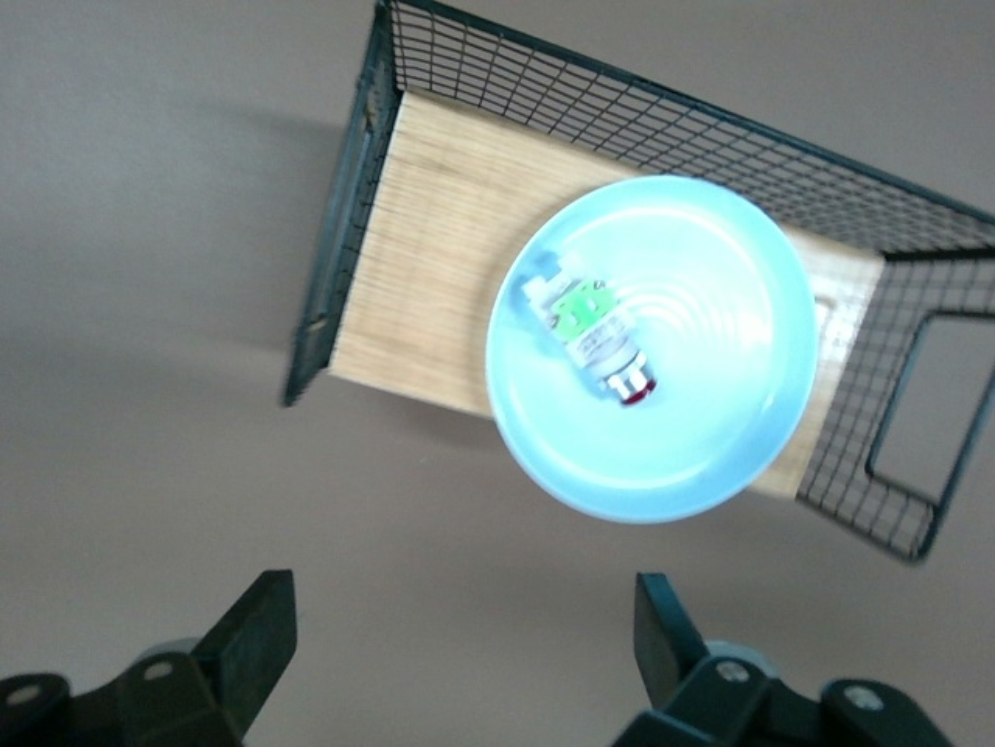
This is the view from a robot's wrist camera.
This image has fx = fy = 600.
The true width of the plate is 0.18 metres.
